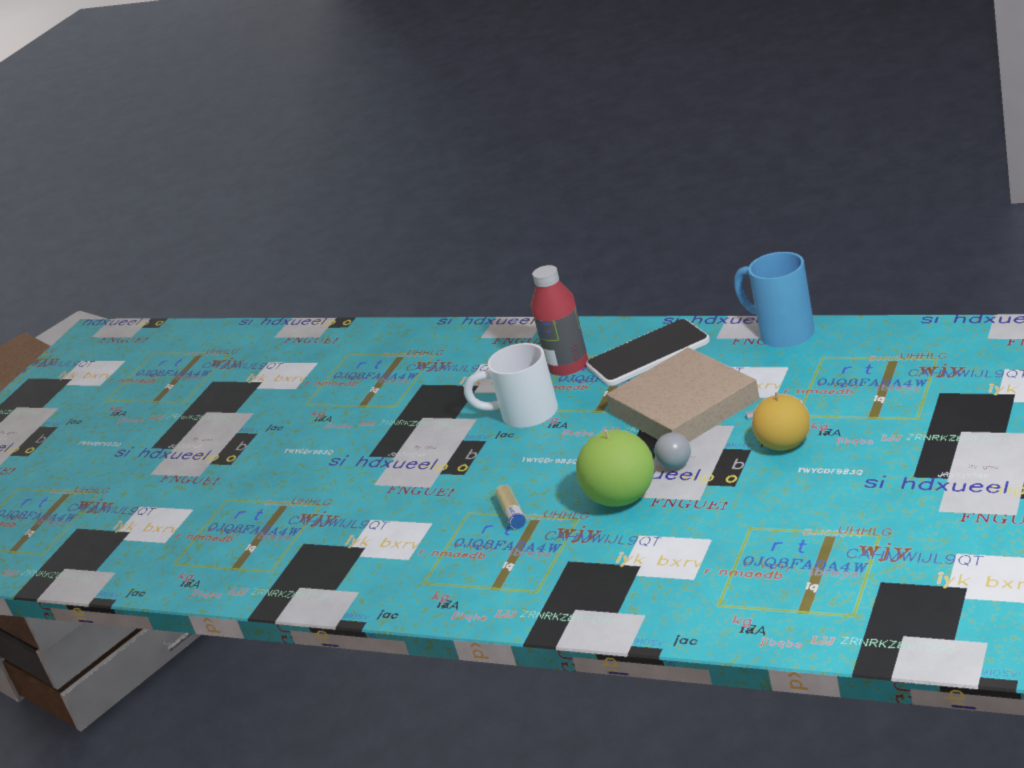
Between the mug near (517, 385) and point (970, 711), which is further from where the shot was taken?
A) the mug near (517, 385)
B) point (970, 711)
B)
the depth at the battery near (510, 507)?
A) 5.8 feet
B) 2.8 feet
C) 12.0 feet
A)
Depth to the bottle near (557, 323), please.
A) 3.0 feet
B) 6.5 feet
B)
depth of point (1019, 194)
A) 6.1 feet
B) 12.9 feet
B)
Which of the box near (683, 396) or point (628, 161) is the shorter distance from the camera?
A) the box near (683, 396)
B) point (628, 161)
A)
Say how much deeper point (583, 365) sits than point (470, 582).
A) 1.5 feet
B) 1.0 feet
B)
From the camera, how far is point (784, 333)?
A) 28.1 feet
B) 6.4 feet
C) 58.9 feet
D) 13.4 feet
B)
In this picture, how far from the camera is point (448, 33)?
A) 19.9 feet
B) 29.8 feet
A)
